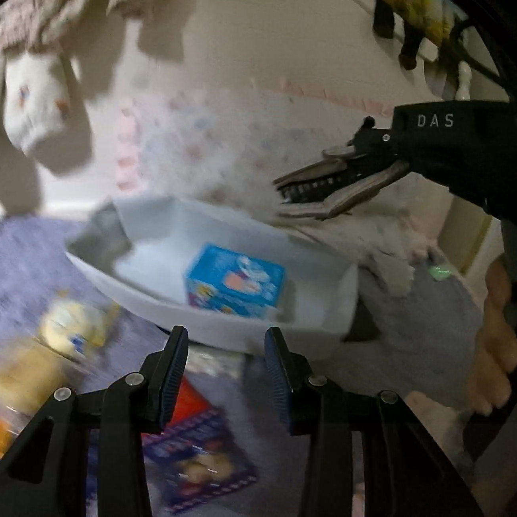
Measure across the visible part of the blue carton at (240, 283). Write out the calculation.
Physical size ≈ 9.9 cm
Endpoints: (187, 272), (280, 291)
Apparent size = √((280 - 187)² + (291 - 272)²) = 95 px
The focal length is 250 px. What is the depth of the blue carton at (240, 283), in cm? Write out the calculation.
Distance from the camera = focal length · physical size / apparent size = 250 · 9.9 / 95 = 26.1 cm
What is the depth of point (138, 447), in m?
0.05
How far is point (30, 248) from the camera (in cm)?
36.9
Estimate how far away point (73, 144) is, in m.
0.40
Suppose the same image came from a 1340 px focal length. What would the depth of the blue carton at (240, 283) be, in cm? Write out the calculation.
Distance from the camera = focal length · physical size / apparent size = 1340 · 9.9 / 95 = 139.6 cm
